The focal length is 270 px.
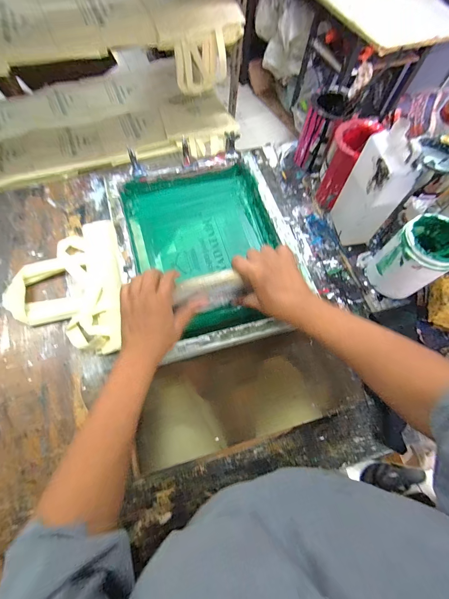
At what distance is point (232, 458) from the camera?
446 mm

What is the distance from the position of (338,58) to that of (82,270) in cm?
168.3

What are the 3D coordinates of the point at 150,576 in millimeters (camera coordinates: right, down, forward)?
(-66, 250, 245)

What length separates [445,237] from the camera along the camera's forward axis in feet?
1.54

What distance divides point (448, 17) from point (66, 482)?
2.29 metres

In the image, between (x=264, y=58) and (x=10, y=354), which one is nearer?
(x=10, y=354)

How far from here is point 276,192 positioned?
678 millimetres

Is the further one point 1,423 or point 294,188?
point 294,188

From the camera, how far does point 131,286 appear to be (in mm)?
403

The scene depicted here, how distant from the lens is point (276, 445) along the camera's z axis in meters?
0.46

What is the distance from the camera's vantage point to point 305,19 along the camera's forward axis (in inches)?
60.43

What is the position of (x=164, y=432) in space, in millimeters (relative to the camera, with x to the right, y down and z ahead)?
(-129, 287, 589)

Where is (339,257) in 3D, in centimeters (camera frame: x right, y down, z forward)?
(25.4, -9.2, 59.9)

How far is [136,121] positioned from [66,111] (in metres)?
0.34

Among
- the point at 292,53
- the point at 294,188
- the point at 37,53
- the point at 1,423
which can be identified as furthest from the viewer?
the point at 292,53

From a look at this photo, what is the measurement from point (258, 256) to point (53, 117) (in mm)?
1398

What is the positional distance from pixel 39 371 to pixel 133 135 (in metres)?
1.12

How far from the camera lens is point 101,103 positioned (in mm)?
1323

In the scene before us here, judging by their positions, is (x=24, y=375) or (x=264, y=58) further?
(x=264, y=58)

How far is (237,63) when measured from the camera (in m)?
1.13

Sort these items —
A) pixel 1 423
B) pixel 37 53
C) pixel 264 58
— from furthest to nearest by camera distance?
pixel 264 58 → pixel 37 53 → pixel 1 423

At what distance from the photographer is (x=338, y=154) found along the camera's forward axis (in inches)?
21.17

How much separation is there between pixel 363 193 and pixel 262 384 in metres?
0.51
